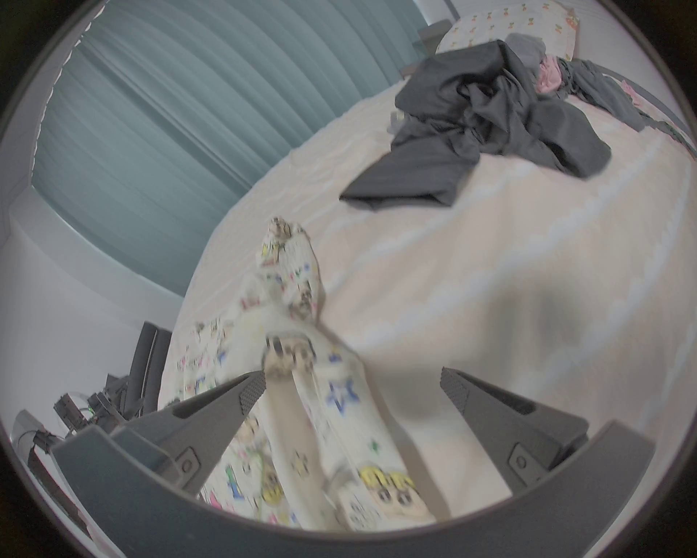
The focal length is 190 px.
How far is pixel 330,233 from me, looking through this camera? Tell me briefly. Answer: Roughly 24.1 centimeters.
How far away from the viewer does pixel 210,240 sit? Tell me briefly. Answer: Maybe 100.1 centimeters.
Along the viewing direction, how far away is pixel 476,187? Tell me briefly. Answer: Approximately 15.1 centimeters.
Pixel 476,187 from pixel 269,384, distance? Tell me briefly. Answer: ~25.4 centimeters
